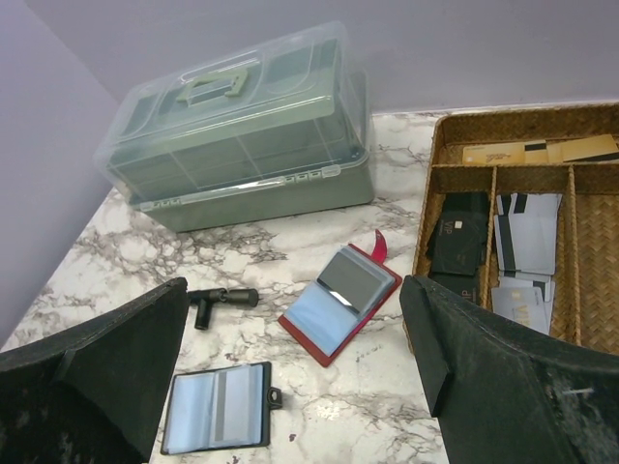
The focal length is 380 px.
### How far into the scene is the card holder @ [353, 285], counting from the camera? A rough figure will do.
52cm.

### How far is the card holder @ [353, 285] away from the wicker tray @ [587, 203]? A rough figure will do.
Approximately 32cm.

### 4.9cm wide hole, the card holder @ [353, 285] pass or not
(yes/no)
no

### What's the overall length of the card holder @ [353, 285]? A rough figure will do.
Probably 15cm.

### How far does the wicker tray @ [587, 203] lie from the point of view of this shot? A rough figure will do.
49cm or so.

